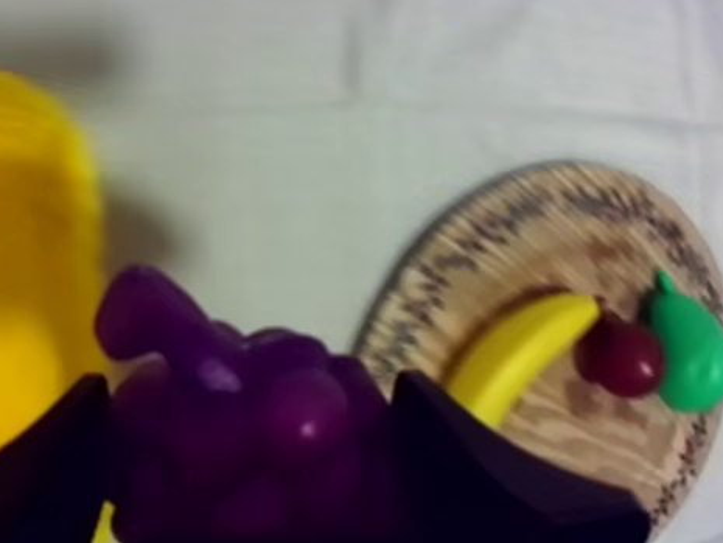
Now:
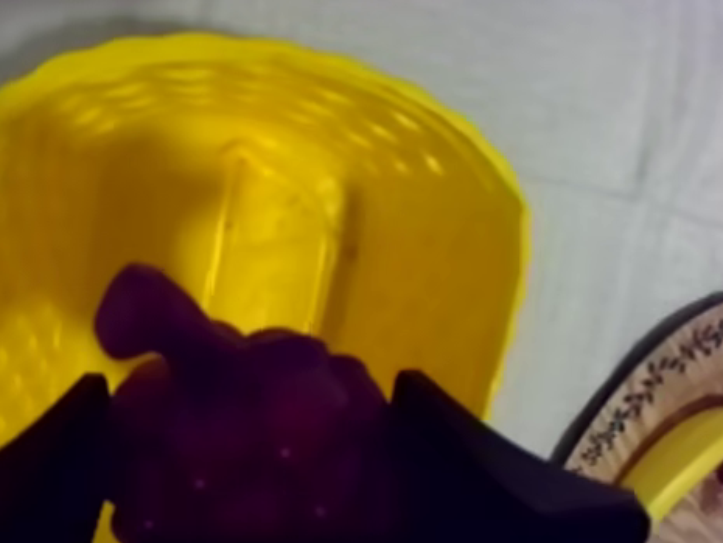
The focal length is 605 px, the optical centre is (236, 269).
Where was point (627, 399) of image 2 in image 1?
[405, 308]
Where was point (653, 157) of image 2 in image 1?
[365, 58]
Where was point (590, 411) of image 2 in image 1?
[361, 328]
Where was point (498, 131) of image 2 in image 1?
[175, 81]
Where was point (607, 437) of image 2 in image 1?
[395, 353]
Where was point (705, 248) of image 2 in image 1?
[464, 133]
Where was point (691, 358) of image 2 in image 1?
[480, 251]
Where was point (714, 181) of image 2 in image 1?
[456, 63]
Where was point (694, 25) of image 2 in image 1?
out of view
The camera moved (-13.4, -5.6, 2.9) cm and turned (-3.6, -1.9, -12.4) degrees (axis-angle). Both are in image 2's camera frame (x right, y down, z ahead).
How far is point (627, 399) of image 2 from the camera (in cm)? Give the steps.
Same point in image 1: (405, 308)
Lens distortion: too large to triangulate
Depth by eye: about 30.0 cm
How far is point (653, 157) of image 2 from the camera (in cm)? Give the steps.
Same point in image 1: (365, 58)
Lens distortion: too large to triangulate
Depth by eye: about 28.6 cm
